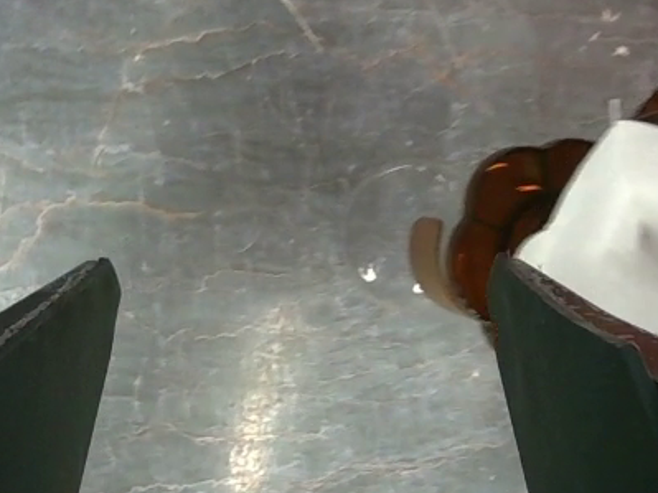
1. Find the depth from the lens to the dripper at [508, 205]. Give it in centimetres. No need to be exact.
28cm
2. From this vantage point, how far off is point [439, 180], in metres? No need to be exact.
0.43m
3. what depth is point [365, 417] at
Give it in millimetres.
428mm
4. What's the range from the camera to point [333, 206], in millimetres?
411mm
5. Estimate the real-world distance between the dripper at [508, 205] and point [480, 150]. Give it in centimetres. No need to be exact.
17cm
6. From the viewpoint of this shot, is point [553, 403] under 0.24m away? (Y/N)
Y
